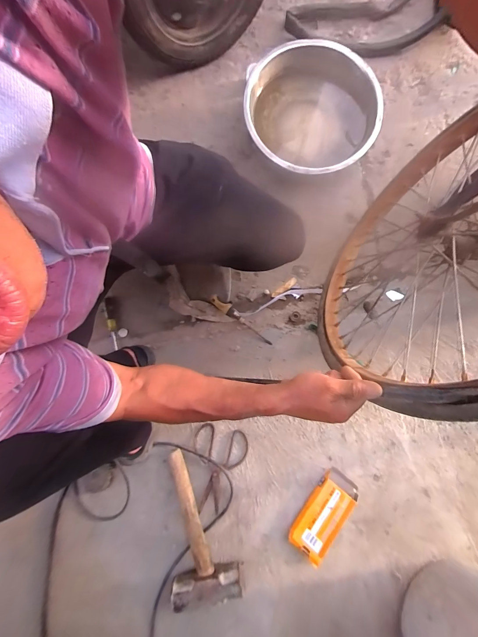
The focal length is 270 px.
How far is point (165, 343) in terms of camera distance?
772 millimetres

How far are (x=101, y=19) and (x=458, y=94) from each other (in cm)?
118.9

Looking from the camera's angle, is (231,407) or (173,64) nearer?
(231,407)

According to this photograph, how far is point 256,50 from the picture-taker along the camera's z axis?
0.906m

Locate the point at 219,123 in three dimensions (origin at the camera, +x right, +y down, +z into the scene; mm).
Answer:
(-60, -617, 855)

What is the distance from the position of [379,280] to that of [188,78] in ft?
2.883

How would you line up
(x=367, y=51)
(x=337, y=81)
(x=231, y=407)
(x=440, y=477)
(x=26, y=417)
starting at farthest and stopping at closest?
(x=367, y=51)
(x=337, y=81)
(x=440, y=477)
(x=231, y=407)
(x=26, y=417)

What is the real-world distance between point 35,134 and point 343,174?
2.941ft

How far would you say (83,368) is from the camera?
1.074 feet

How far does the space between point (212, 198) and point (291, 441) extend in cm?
56.8

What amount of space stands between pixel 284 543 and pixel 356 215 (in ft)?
2.874

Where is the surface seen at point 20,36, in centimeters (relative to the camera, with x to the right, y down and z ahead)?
(-10.6, -13.7, 13.2)

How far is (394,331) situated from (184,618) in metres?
0.837

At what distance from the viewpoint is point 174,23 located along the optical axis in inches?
28.94

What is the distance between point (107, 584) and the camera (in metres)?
0.614

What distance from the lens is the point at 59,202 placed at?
20.7 centimetres

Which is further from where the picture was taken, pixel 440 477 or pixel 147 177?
pixel 440 477

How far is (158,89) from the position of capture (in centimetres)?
86.9

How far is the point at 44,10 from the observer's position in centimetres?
12.7

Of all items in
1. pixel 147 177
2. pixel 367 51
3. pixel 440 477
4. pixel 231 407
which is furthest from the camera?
pixel 367 51

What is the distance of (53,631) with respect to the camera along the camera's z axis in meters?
0.561

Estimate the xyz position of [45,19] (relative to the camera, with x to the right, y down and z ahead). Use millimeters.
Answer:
(-92, -143, 129)

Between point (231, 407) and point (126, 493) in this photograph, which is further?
point (126, 493)
